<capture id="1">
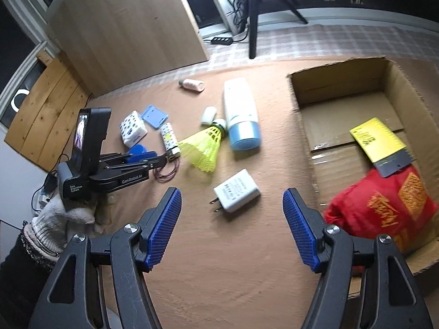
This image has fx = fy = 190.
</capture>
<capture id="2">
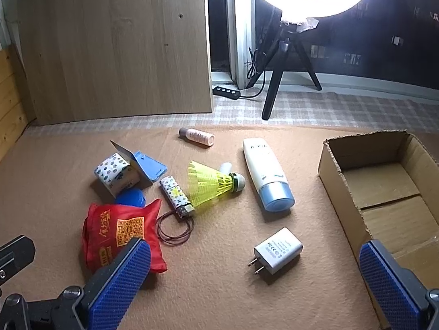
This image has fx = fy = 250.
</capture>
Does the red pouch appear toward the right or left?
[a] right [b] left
b
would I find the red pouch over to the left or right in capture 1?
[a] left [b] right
b
